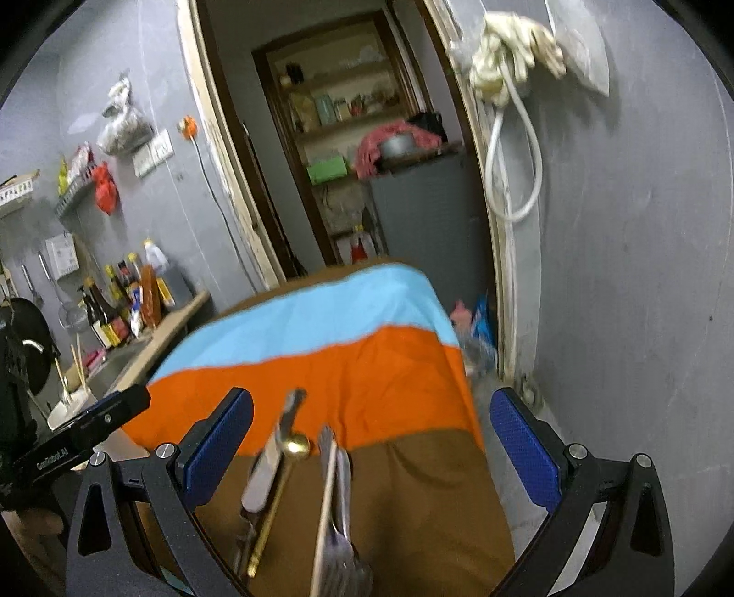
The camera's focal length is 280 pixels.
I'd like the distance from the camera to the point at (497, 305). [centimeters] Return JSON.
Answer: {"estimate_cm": 92.7}
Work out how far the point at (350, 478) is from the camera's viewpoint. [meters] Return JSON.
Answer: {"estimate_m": 0.197}
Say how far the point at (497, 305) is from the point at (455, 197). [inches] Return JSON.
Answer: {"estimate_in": 18.4}
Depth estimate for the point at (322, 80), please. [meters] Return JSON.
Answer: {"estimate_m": 1.461}
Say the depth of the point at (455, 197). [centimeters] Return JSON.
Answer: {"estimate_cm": 104.3}
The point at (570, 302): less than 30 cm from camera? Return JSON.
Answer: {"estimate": false}
